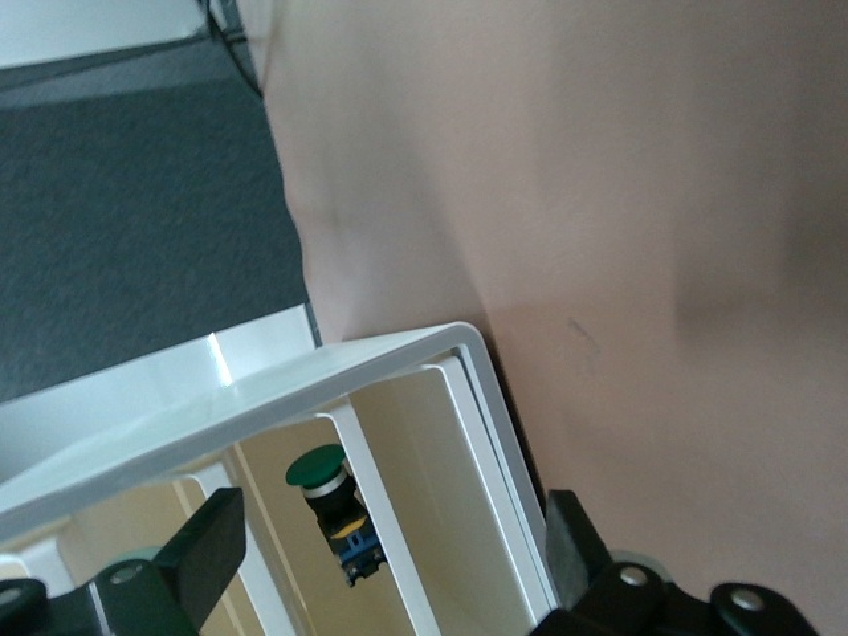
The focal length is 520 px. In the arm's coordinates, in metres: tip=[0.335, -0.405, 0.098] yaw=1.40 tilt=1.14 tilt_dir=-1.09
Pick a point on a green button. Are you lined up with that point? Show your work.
Green button: pixel (316, 467)
Where the gripper would land if it went straight down: (631, 391)
Gap right in the image ≈ -0.110 m
Gap up in the image ≈ -0.102 m
Image right, in the arm's axes = (cos(yaw), sin(yaw)) = (cos(1.40), sin(1.40)) = (0.170, 0.985)
Image up, in the arm's axes = (-sin(yaw), cos(yaw)) = (-0.985, 0.170)
Move = gap right × image right + gap up × image up = -0.110 × (0.170, 0.985) + (-0.102) × (-0.985, 0.170) = (0.082, -0.126) m
New position = tip + move = (0.335, -0.405) + (0.082, -0.126) = (0.417, -0.531) m
Distance to move = √(0.082² + (-0.126)²) = 0.150 m
Lined up (within 0.02 m)? 0.150 ≥ 0.02, so no
